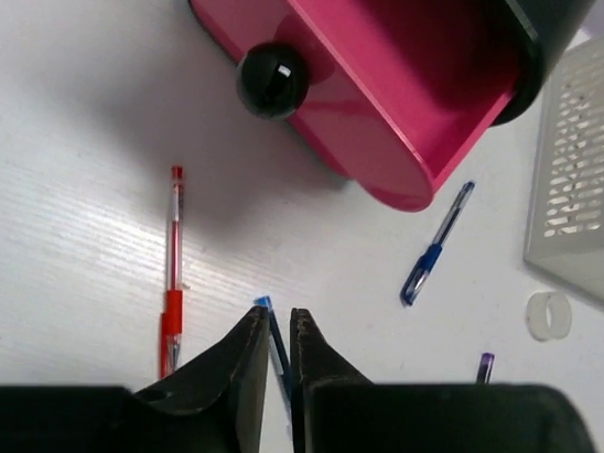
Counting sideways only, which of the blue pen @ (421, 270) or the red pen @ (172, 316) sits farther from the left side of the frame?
the blue pen
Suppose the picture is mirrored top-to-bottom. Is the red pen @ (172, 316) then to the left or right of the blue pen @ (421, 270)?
left
